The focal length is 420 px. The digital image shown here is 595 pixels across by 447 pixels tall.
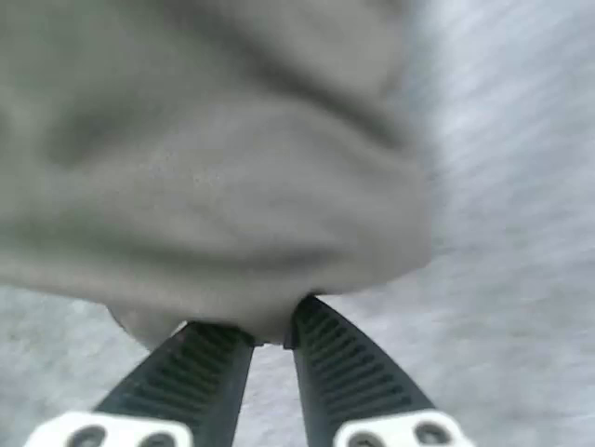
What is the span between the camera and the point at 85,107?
0.427 ft

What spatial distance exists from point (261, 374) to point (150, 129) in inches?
4.28

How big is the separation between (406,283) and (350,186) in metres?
0.05

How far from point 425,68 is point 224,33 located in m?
0.06

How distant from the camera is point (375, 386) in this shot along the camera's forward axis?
0.09m

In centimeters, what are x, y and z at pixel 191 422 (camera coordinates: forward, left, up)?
(8.0, 2.2, -3.7)

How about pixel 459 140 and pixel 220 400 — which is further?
pixel 459 140

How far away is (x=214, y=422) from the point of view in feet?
0.27

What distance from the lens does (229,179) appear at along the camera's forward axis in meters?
0.13

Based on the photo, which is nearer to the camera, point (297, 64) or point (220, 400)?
point (220, 400)

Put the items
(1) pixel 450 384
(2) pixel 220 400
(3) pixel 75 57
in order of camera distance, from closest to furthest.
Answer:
(2) pixel 220 400 → (3) pixel 75 57 → (1) pixel 450 384

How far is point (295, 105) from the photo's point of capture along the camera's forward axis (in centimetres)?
13.7

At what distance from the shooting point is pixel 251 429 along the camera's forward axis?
0.619 ft

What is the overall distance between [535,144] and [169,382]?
0.452 feet

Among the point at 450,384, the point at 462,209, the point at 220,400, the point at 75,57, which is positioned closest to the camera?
the point at 220,400

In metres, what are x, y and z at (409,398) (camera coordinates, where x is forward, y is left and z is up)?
(0.085, -0.021, -0.035)

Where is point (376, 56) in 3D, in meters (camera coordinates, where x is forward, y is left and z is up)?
(0.133, -0.022, 0.053)

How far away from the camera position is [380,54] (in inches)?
5.24

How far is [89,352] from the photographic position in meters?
0.17

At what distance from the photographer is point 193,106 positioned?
13.3 cm

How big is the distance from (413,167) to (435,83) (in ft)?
0.09

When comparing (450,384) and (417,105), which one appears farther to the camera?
(450,384)

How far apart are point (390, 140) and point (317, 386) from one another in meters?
0.09
